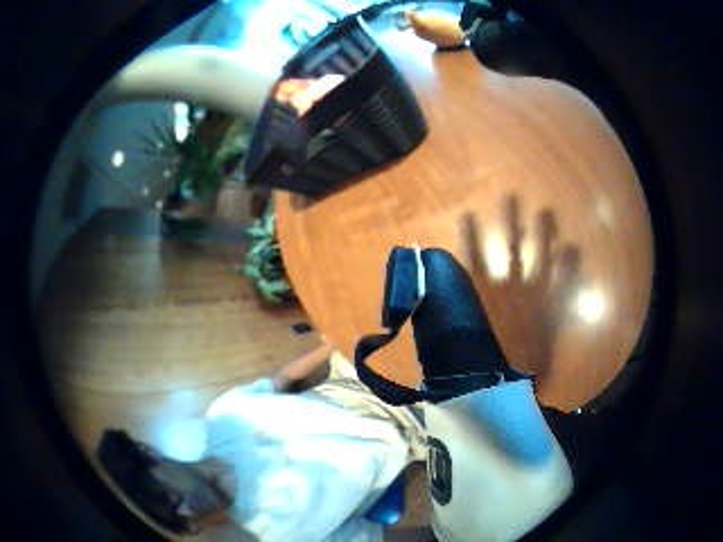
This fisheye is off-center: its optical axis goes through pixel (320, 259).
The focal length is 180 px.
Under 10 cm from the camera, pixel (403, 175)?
no
